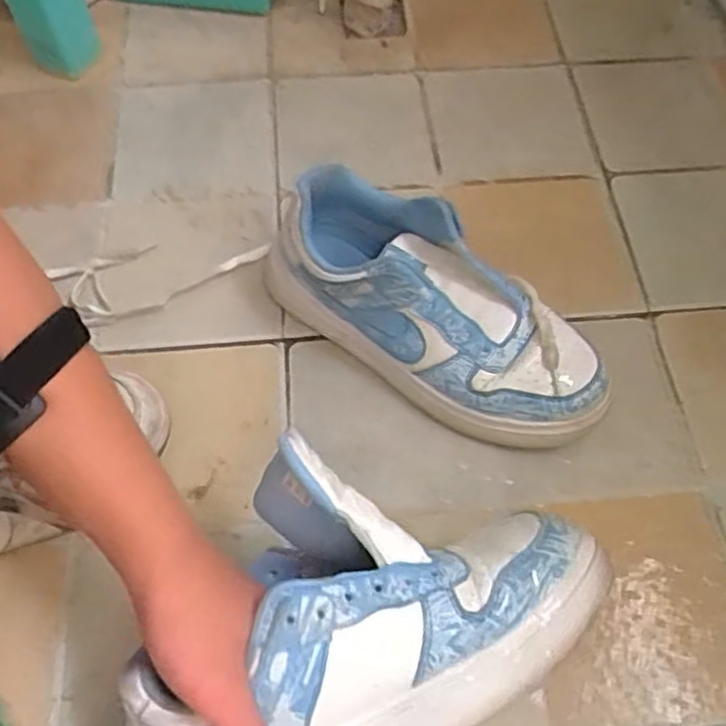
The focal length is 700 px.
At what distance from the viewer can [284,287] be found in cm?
56.2

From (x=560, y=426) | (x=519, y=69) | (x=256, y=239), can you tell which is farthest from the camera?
(x=519, y=69)

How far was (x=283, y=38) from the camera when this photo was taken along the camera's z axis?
774 millimetres

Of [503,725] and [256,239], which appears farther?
[256,239]

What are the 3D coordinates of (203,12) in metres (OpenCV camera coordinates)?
(-0.175, -0.384, 0.771)

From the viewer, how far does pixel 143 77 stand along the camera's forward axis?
0.719 meters

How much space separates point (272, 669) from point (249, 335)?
29.7 centimetres

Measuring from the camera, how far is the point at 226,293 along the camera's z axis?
593 mm

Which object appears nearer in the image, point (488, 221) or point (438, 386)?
point (438, 386)

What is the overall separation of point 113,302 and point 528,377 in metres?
0.336

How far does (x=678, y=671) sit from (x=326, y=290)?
0.345 meters

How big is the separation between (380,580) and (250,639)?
0.072m

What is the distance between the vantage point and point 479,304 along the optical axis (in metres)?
0.518

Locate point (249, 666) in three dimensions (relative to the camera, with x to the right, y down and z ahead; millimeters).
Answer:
(-52, 140, 324)

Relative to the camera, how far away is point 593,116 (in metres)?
0.745

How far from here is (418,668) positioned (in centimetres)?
35.2

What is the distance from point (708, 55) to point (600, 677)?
0.704 meters

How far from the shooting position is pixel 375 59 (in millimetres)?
758

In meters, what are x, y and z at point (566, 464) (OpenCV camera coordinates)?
(0.150, 0.075, 0.520)

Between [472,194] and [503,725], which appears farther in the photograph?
[472,194]

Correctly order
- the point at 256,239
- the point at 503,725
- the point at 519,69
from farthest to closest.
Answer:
the point at 519,69
the point at 256,239
the point at 503,725

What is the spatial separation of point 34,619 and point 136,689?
0.534 feet

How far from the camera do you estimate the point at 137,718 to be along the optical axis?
34.1 cm
